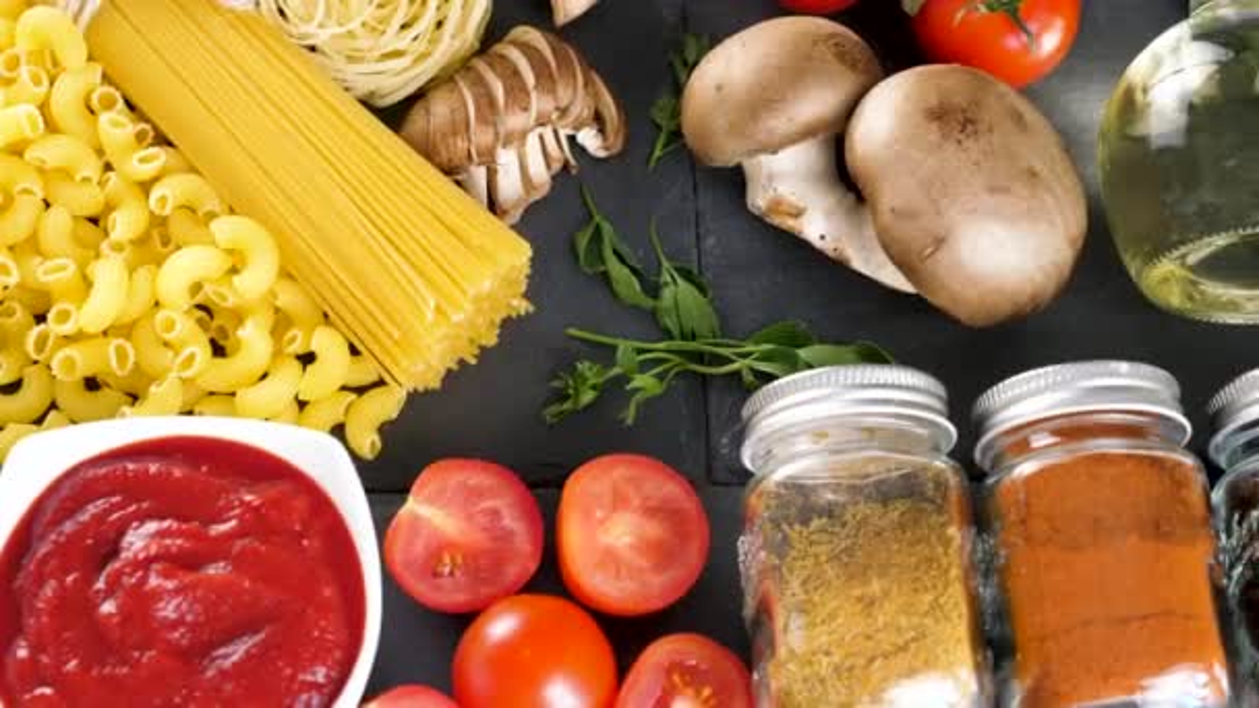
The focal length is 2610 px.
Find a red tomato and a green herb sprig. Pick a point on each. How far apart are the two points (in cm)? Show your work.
Red tomato: at (630, 535), depth ≈ 68.4 cm
Green herb sprig: at (680, 330), depth ≈ 72.5 cm
Gap across the image ≈ 5.6 cm
Depth gap = 72.5 − 68.4 = 4.1 cm
Distance = √(gap across the image² + depth gap²) = √(5.6² + 4.1²) = 6.9 cm
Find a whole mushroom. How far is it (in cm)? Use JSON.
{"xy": [789, 131], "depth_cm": 70.2}
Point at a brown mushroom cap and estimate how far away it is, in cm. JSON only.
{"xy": [968, 191], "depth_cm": 68.0}
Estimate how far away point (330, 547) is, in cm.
63.8
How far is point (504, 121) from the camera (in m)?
0.707
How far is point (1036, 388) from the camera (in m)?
0.652
